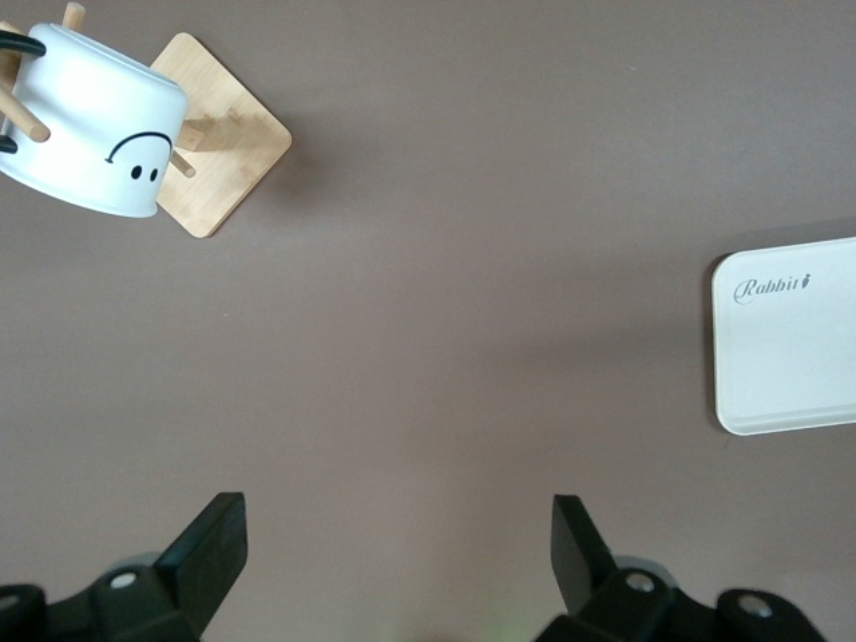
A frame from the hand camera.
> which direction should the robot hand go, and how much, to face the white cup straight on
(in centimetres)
17.9 left; 17.5 up
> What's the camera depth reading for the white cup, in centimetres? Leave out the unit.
30.2
